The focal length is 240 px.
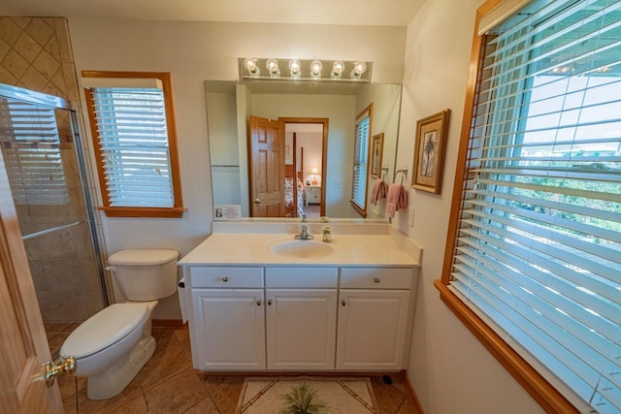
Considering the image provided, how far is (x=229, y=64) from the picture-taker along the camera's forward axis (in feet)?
5.54

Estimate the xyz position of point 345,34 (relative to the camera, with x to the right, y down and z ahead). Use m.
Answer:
(0.24, -1.19, 1.68)

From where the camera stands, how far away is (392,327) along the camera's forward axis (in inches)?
59.9

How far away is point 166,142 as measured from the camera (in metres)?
1.78

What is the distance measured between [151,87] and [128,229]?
1080 mm

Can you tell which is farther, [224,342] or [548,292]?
[224,342]

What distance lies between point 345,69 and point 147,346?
2.46 m

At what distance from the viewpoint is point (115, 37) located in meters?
1.63

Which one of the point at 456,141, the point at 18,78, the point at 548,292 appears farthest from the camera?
the point at 18,78

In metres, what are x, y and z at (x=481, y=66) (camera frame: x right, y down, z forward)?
(0.67, -0.55, 0.94)

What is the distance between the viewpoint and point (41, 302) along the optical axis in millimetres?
1982

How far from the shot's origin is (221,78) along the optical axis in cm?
171

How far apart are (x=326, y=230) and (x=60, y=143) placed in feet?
6.59

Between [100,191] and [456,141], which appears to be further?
[100,191]

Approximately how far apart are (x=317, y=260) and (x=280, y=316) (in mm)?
412

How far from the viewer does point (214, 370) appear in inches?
62.1

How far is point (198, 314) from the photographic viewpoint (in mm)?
1467

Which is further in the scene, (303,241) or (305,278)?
(303,241)

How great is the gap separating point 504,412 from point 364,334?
772 millimetres

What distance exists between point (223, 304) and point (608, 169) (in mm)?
1662

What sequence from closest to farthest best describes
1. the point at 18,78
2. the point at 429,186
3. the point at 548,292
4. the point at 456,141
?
the point at 548,292, the point at 456,141, the point at 429,186, the point at 18,78

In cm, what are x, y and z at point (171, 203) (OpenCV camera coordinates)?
(-107, -3, 187)

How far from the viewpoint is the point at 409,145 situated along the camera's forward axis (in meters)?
1.59
